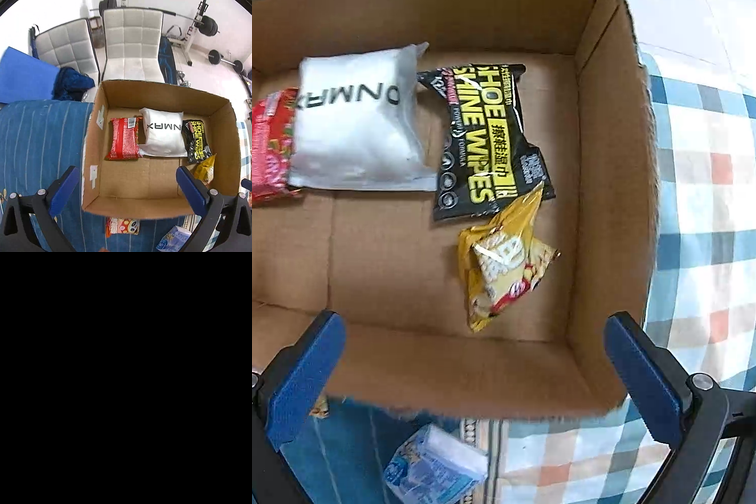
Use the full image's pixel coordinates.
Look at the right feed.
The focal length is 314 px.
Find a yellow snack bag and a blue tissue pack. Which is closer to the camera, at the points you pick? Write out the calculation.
Yellow snack bag: pixel (507, 265), depth ≈ 20.7 cm
Blue tissue pack: pixel (436, 474), depth ≈ 23.4 cm
Comparison: 20.7 < 23.4
Answer: yellow snack bag
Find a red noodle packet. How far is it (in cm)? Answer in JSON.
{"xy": [261, 149], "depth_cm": 24.6}
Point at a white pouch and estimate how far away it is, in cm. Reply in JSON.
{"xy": [354, 129], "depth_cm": 23.2}
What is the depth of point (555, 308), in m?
0.269
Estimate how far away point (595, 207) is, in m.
0.232
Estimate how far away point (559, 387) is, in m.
0.182
